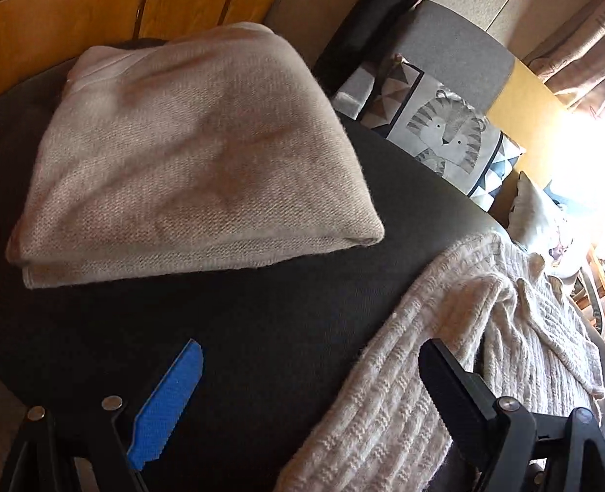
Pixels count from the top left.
Between the point at (333, 437) and the point at (384, 82), the greater distance from the camera belongs to the point at (384, 82).
Weighing the point at (420, 117) against the point at (452, 418) for camera distance, the nearer is the point at (452, 418).
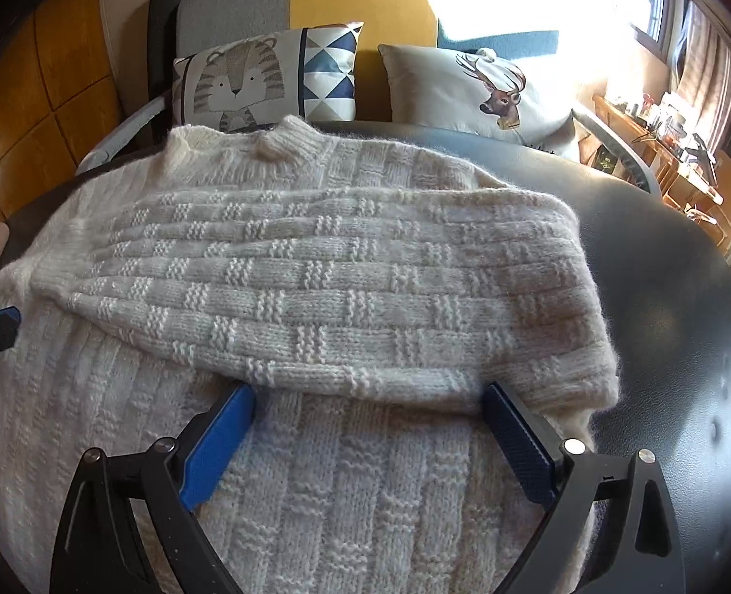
Between the point at (193, 271) and the point at (229, 144), the greater distance from the camera belongs to the point at (229, 144).
Weighing the point at (209, 481) against the point at (382, 225) for camera distance, the nearer is the point at (209, 481).
